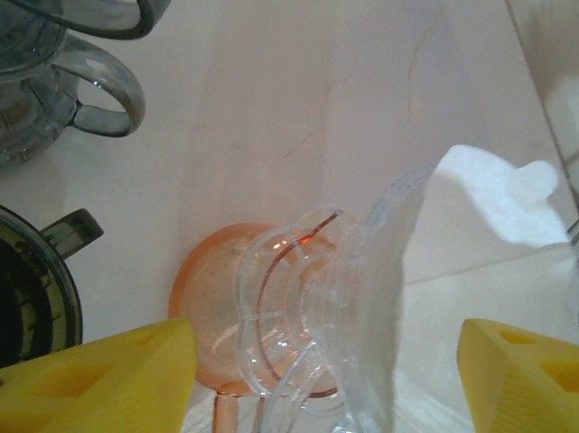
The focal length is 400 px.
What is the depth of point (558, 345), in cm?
7.5
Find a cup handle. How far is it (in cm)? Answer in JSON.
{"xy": [76, 230], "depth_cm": 15.0}
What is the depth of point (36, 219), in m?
0.200
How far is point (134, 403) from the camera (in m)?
0.067
